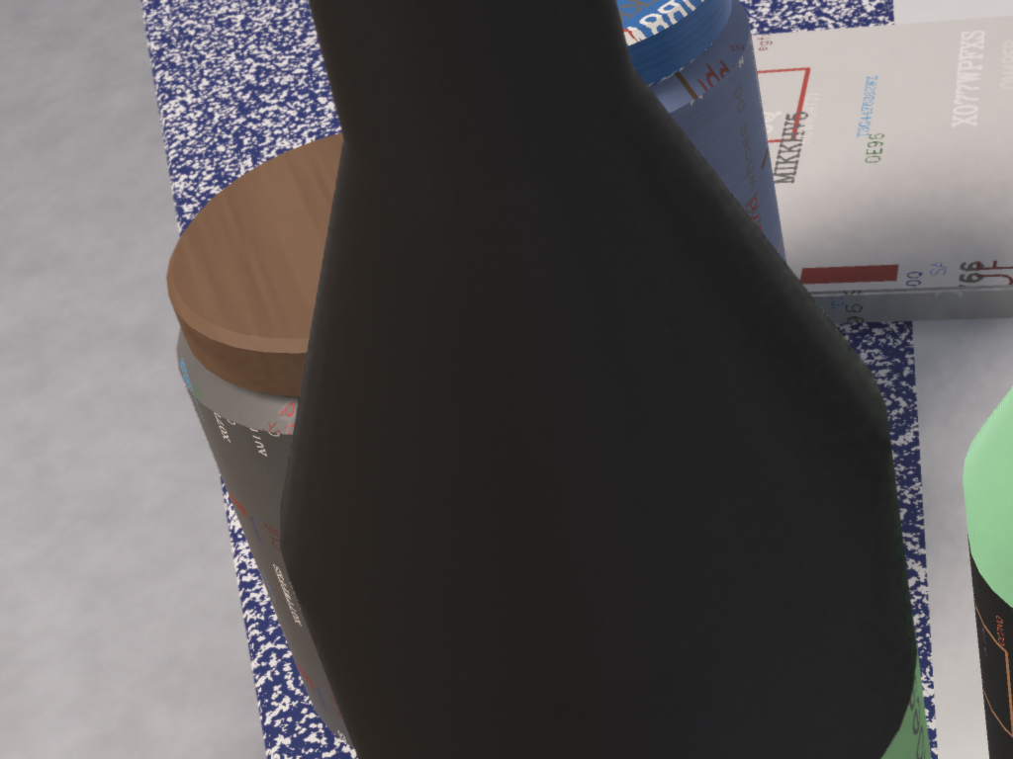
Query: Report the depth value at the spot at pixel (264, 194). I need it in metres. Answer in JSON.
Result: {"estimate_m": 0.430}
Query: Report the depth value at the spot at pixel (833, 616). I need it in metres. Answer in JSON.
Result: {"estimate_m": 0.224}
Query: Report the depth value at the spot at pixel (133, 161). I need it in metres. Answer in JSON.
Result: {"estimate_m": 2.073}
Query: Report the depth value at the spot at pixel (993, 547). I need it in metres. Answer in JSON.
Result: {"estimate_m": 0.345}
